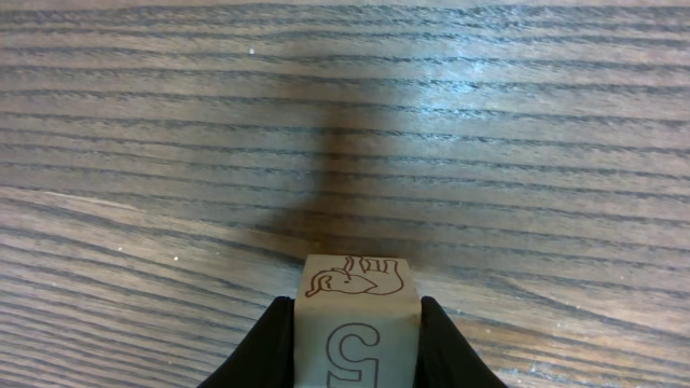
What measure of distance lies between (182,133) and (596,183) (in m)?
0.13

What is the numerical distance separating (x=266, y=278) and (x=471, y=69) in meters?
0.09

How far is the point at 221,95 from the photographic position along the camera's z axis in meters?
0.11

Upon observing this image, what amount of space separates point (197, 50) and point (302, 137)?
4.0 cm

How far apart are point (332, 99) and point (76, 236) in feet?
0.32

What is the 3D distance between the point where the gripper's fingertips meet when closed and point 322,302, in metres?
0.01

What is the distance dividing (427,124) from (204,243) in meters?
0.08

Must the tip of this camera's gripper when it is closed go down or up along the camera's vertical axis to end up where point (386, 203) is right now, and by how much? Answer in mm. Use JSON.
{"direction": "up", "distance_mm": 31}

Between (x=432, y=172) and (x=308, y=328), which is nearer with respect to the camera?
(x=308, y=328)

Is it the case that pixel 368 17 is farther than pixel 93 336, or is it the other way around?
pixel 93 336

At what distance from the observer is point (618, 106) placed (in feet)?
0.34

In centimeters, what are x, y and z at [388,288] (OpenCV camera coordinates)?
(1.1, 2.5, 9.2)

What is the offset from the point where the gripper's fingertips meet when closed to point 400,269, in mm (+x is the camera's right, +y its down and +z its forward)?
(17, -12, 6)

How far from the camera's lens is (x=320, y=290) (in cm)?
9.0

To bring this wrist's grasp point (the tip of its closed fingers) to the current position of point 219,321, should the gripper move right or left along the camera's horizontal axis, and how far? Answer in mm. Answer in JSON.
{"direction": "left", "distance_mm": 42}

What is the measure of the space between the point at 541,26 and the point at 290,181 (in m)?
0.09

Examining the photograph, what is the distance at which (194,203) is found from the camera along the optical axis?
4.43 inches

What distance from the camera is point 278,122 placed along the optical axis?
0.11 meters

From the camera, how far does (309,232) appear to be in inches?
4.44

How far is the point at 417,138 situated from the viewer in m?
0.11

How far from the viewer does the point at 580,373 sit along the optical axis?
118mm

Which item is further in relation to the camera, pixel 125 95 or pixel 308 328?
pixel 125 95

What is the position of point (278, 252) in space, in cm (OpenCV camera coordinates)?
(-2.2, 1.9, 11.4)

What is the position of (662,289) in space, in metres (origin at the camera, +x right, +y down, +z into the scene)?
(0.102, 0.031, 0.112)

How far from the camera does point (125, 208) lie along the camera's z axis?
11.4 centimetres
